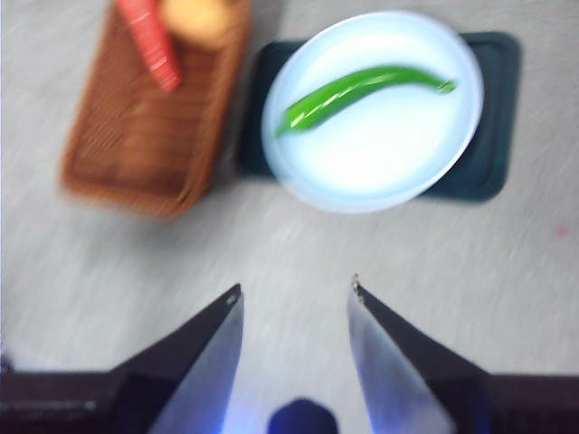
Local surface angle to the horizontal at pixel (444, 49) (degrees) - 47°
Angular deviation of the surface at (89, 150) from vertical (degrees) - 13°
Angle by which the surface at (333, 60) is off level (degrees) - 27°
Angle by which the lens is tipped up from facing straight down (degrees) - 25°
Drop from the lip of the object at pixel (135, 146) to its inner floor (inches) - 2.2 in
